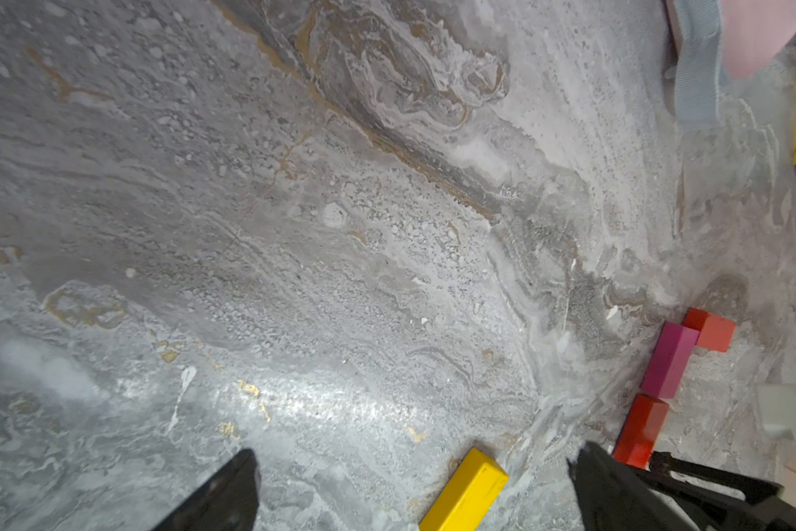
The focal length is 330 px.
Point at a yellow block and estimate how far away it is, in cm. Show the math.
Pixel: (463, 502)
Edge pixels: (443, 491), (483, 518)
Size in pixels = √((483 − 443)² + (518 − 491)²) = 48 px
Physical size ≈ 3.2 cm
Distance from the camera = focal length × physical size ÷ size in pixels = 330 × 3.2 ÷ 48 = 22.0 cm
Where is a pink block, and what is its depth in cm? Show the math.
Pixel: (678, 337)
Edge pixels: (655, 398), (682, 326)
Size in pixels = √((682 − 655)² + (398 − 326)²) = 77 px
Physical size ≈ 6.1 cm
Distance from the camera = focal length × physical size ÷ size in pixels = 330 × 6.1 ÷ 77 = 26.1 cm
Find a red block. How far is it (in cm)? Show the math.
Pixel: (646, 419)
Edge pixels: (624, 424), (657, 437)
Size in pixels = √((657 − 624)² + (437 − 424)²) = 35 px
Physical size ≈ 3.1 cm
Distance from the camera = focal length × physical size ÷ size in pixels = 330 × 3.1 ÷ 35 = 29.2 cm
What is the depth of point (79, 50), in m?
0.101
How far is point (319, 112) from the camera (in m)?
0.133
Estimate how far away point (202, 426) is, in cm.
14.1
